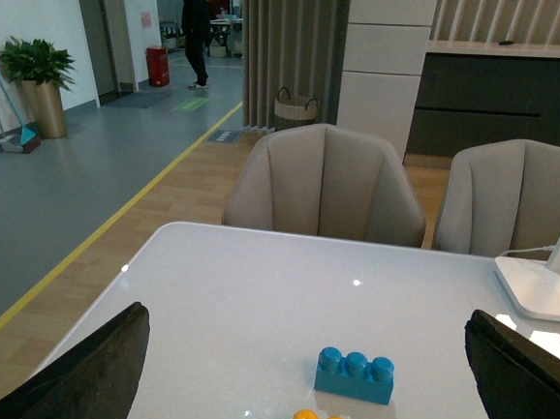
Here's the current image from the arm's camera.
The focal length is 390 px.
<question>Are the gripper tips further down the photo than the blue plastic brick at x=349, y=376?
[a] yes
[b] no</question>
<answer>b</answer>
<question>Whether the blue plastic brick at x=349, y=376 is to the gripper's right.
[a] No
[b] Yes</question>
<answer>b</answer>
